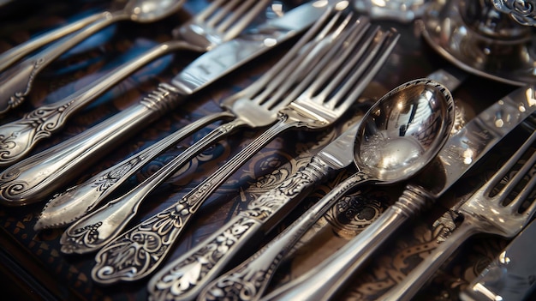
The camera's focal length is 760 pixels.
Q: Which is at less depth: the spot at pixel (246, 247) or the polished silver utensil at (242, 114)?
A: The spot at pixel (246, 247) is closest.
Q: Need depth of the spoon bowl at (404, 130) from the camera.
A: Maybe 35.6 centimeters.
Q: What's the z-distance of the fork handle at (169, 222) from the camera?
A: Maybe 32.5 centimeters.
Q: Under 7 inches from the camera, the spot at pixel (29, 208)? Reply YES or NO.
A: NO
